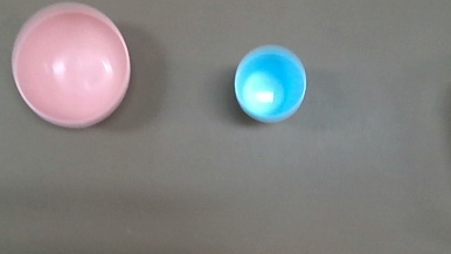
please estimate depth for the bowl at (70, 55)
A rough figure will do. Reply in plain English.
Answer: In this image, the depth of the bowl at (70, 55) is roughly 55 centimetres.
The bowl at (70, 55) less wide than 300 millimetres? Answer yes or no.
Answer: yes
